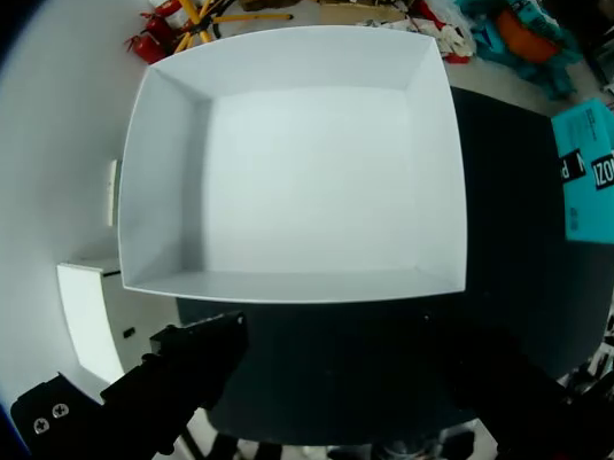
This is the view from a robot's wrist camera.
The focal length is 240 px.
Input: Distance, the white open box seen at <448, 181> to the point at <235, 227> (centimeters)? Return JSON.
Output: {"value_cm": 29.2}
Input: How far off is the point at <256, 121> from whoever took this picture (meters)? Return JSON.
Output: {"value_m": 0.353}
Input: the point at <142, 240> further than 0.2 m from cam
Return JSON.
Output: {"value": true}
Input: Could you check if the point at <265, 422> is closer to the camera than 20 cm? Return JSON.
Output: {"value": false}
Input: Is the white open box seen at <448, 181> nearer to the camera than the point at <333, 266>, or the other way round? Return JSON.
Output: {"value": "white open box seen at <448, 181>"}
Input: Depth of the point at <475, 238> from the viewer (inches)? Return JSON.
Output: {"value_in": 12.5}
